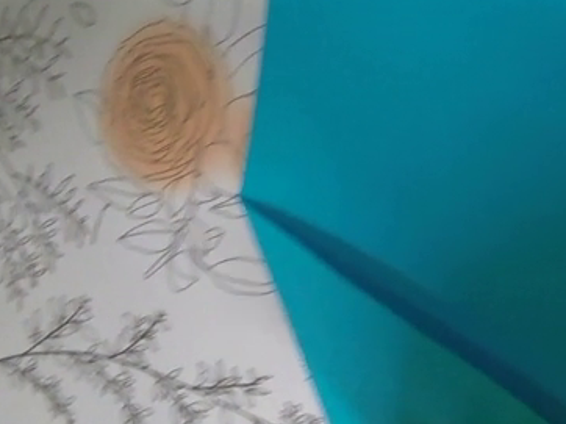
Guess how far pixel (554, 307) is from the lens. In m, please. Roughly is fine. 0.11 meters
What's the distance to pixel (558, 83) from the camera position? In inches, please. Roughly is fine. 4 inches
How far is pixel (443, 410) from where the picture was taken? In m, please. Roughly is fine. 0.12 meters
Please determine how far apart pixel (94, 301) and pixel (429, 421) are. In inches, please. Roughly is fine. 4 inches
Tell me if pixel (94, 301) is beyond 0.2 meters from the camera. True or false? false
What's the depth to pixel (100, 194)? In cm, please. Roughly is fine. 17 centimeters
